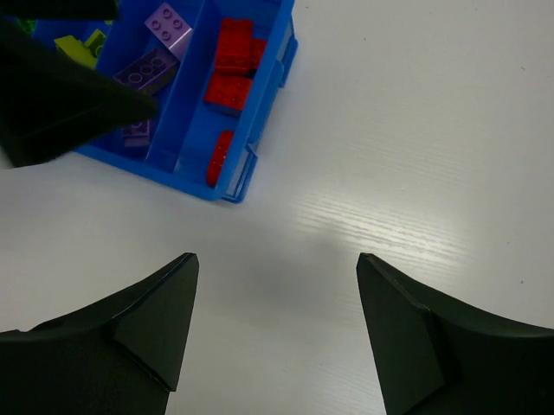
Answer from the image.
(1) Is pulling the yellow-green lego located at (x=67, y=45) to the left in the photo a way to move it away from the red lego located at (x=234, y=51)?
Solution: Yes.
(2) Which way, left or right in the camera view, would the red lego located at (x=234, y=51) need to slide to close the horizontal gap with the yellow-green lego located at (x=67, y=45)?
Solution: Left.
